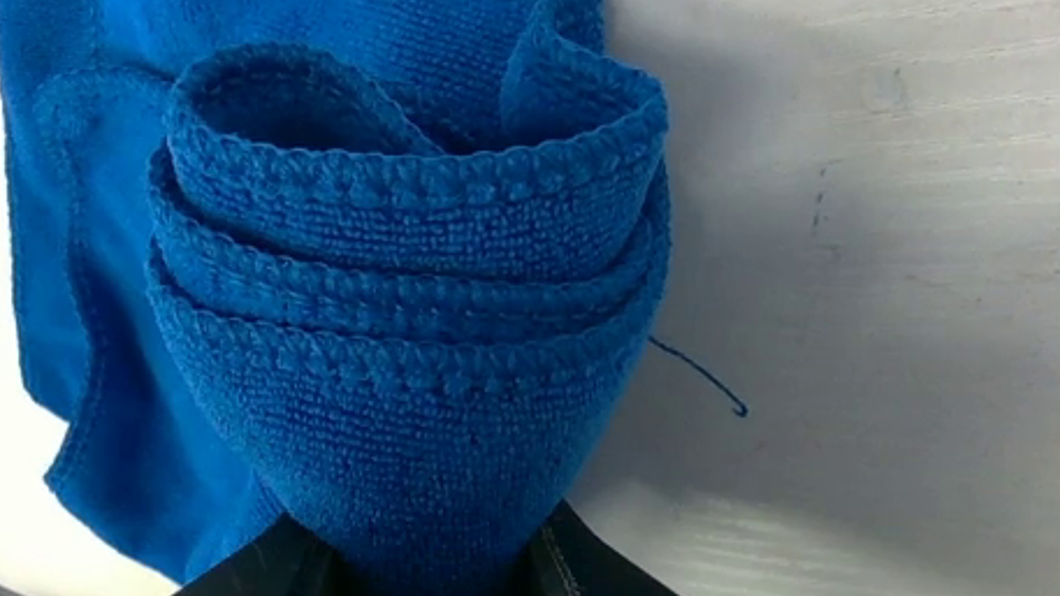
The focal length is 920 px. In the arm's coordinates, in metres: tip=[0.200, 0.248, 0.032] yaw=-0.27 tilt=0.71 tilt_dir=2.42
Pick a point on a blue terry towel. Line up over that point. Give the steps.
Blue terry towel: pixel (339, 175)
Where the gripper would land: (515, 416)
Error right in the image ≈ 0.014 m (as if seen from straight overhead; perspective puts the point's pixel left of the landing spot)
Error up in the image ≈ 0.065 m
Image right, in the arm's axes = (cos(yaw), sin(yaw)) = (cos(-0.27), sin(-0.27)) = (0.964, -0.267)
Image up, in the arm's axes = (-sin(yaw), cos(yaw)) = (0.267, 0.964)
Move = error right * image right + error up * image up = 0.014 * (0.964, -0.267) + 0.065 * (0.267, 0.964) = (0.031, 0.059) m
Goal = tip + move = (0.200, 0.248) + (0.031, 0.059) = (0.231, 0.307) m
Distance to move = sqrt(0.031^2 + 0.059^2) = 0.067 m
Lined up before moving (within 0.02 m)? 0.067 >= 0.02, so no
